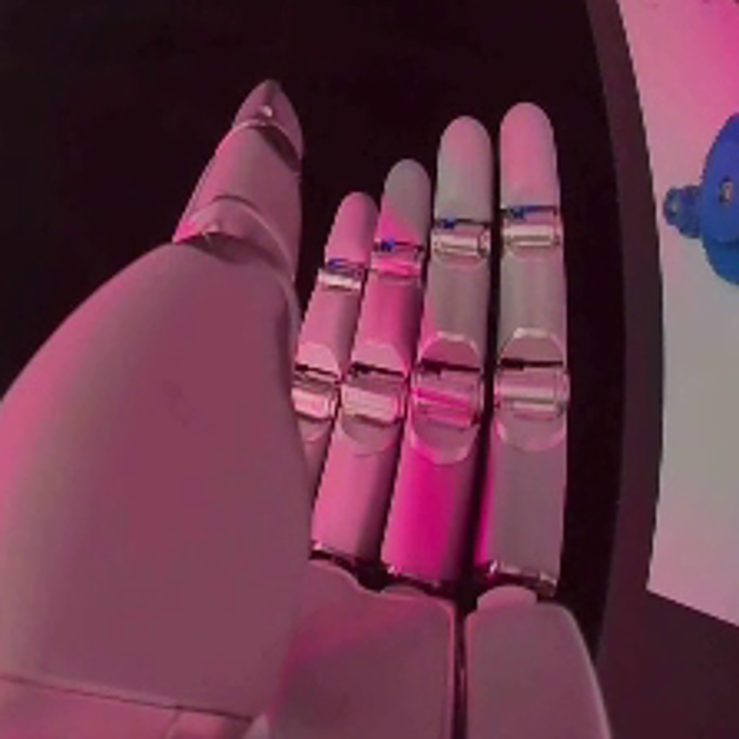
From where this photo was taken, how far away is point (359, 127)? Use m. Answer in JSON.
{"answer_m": 0.595}
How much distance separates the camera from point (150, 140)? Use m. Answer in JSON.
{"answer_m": 0.593}
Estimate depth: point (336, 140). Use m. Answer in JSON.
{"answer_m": 0.593}
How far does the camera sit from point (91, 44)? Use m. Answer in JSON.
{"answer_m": 0.613}
